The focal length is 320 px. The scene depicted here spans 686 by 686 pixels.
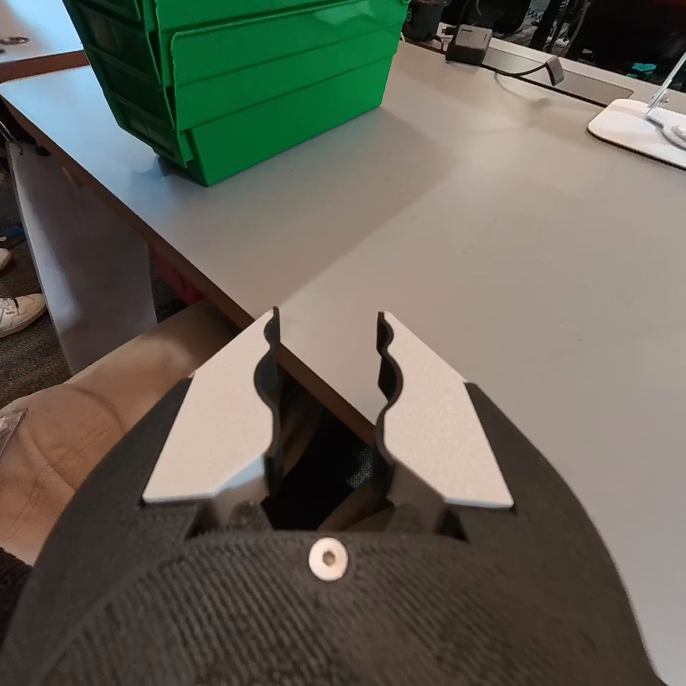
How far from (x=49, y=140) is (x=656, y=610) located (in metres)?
0.55

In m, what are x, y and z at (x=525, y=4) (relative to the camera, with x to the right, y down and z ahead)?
(0.908, -1.698, 1.608)

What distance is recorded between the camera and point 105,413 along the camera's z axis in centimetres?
24.2

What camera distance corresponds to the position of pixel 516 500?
0.06 meters

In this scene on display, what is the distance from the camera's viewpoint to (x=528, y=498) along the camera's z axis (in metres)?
0.07

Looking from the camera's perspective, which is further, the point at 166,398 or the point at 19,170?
the point at 19,170

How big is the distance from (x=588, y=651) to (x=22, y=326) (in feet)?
4.75

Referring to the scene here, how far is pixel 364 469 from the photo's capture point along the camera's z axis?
0.37m

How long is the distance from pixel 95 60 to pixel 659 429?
0.44 metres

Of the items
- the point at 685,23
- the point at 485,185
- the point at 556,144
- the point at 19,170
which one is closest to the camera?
the point at 485,185

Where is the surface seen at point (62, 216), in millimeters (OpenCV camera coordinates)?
(-471, -212, 508)

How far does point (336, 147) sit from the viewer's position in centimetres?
33.0

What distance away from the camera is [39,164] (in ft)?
1.49

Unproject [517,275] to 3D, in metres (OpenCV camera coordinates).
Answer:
(0.130, -0.051, 0.244)

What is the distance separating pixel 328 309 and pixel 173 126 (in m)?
0.17

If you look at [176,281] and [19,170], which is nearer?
[19,170]

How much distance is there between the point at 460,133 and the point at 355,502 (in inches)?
16.00

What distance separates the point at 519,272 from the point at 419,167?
15.5 centimetres

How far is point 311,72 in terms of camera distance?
0.920 feet

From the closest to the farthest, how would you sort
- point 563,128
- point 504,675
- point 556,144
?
point 504,675 → point 556,144 → point 563,128

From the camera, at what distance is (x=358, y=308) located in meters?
0.21

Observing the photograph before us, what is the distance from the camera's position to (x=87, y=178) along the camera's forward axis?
0.915 ft
